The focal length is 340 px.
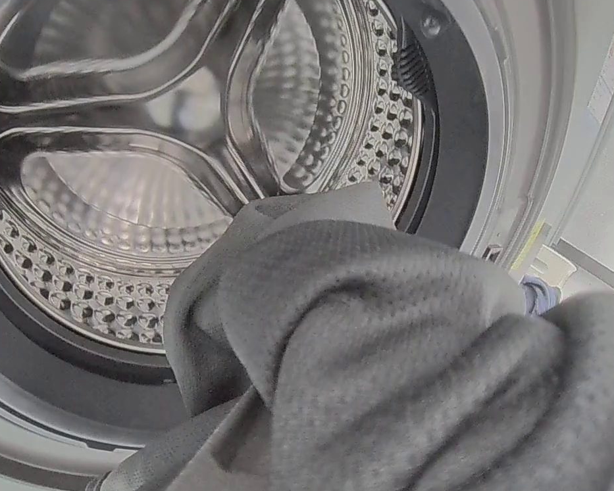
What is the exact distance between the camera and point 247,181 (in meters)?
0.450

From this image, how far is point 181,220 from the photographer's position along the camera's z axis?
1.460ft

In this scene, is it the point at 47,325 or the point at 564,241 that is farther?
the point at 564,241

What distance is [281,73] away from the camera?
38.8cm

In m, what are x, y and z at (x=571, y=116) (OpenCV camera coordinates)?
(0.202, -0.089, 0.202)

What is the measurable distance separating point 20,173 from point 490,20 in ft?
1.543

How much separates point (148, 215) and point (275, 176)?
0.583 feet

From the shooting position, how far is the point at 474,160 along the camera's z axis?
19.8 cm

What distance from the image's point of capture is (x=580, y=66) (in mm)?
175

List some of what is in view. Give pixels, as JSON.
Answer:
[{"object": "cloth", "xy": [435, 402]}]

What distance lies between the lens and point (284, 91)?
40.3 centimetres

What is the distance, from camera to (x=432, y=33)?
13.8cm

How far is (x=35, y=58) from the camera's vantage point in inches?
10.56

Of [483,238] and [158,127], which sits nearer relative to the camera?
[483,238]

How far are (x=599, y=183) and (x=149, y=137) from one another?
237.8 cm

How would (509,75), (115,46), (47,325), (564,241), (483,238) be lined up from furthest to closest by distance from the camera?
(564,241), (115,46), (483,238), (47,325), (509,75)

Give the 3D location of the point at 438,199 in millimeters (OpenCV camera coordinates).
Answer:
(98, -32, 243)

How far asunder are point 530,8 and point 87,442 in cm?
35.7
